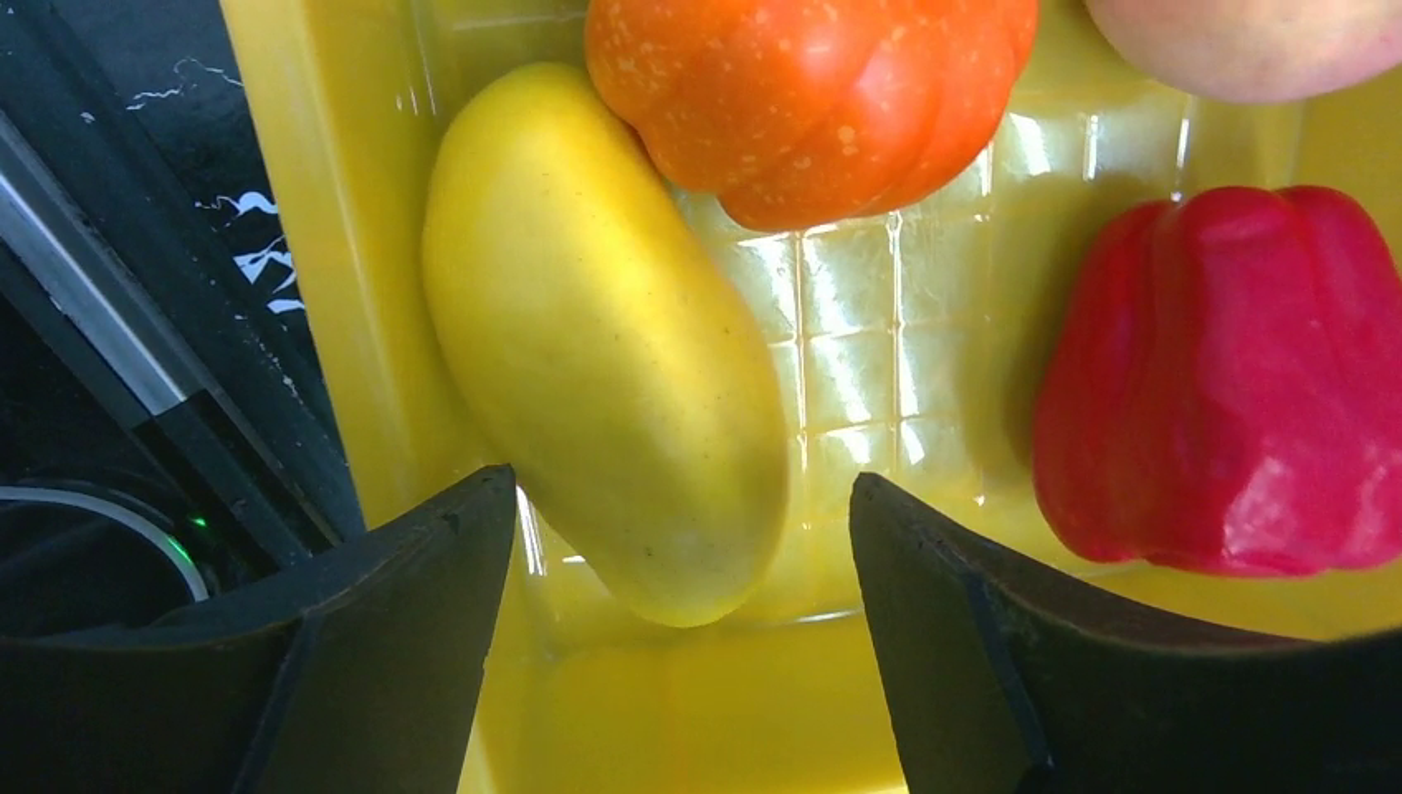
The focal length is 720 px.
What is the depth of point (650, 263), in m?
0.127
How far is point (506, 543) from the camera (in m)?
0.146
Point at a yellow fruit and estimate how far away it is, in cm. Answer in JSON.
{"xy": [600, 339], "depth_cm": 12.6}
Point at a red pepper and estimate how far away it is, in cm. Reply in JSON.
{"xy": [1219, 422], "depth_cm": 15.0}
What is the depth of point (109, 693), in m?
0.047
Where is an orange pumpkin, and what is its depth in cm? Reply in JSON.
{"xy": [810, 108], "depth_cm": 11.7}
